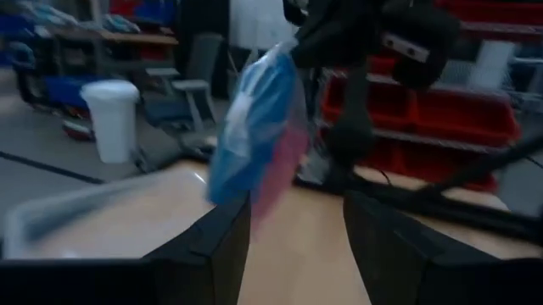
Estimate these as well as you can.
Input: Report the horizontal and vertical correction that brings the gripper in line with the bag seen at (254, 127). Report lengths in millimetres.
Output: left by 23 mm, up by 9 mm
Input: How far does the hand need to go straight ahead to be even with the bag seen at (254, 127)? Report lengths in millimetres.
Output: 85 mm
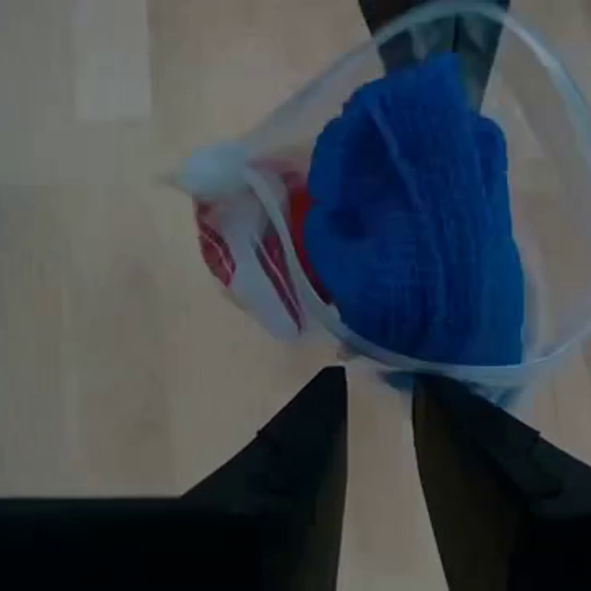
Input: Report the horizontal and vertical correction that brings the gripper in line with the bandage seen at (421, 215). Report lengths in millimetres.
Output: right by 7 mm, up by 35 mm
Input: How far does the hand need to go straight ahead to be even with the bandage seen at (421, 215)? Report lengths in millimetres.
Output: 5 mm
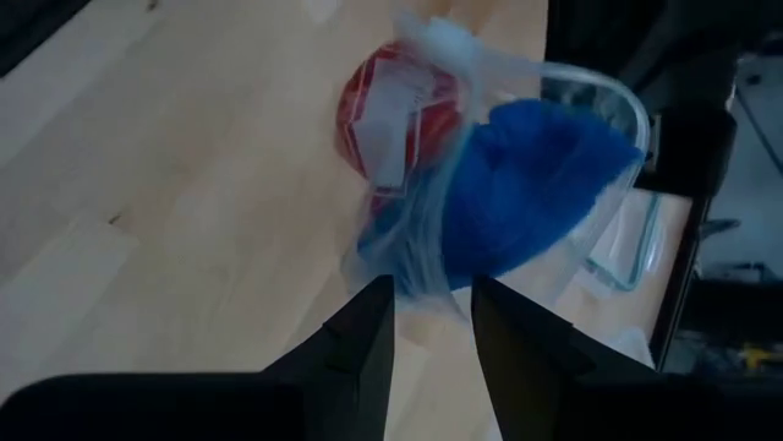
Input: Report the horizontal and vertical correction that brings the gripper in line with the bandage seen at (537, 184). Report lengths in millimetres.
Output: right by 29 mm, up by 27 mm
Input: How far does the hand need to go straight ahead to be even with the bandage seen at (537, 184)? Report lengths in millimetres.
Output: 11 mm
